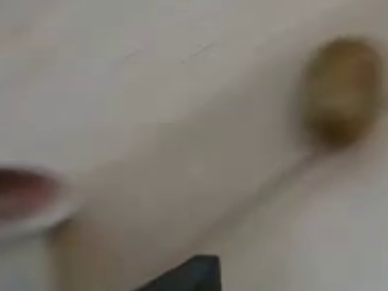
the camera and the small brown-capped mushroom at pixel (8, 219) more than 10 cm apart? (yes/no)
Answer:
Yes.
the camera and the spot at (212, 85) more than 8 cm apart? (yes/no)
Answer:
Yes.
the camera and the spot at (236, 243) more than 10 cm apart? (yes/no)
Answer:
Yes.
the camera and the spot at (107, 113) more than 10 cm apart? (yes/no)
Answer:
Yes.
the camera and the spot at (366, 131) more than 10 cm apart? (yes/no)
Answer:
Yes.
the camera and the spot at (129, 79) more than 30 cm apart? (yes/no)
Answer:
No.
